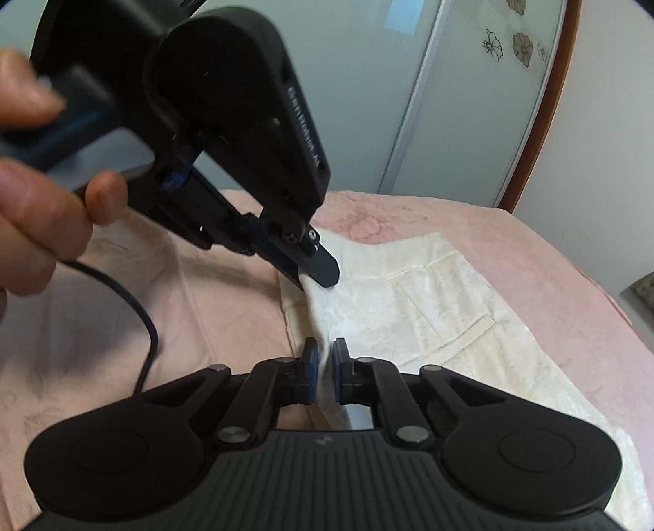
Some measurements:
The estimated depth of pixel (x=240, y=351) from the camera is 16.1 cm.
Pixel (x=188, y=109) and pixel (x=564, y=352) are 37.6 cm apart.
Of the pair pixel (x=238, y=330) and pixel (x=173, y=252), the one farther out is pixel (x=173, y=252).
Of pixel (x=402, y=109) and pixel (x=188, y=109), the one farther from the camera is pixel (x=402, y=109).
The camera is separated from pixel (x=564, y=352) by 25.2 cm.
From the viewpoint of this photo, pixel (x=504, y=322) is 22.7 cm away.
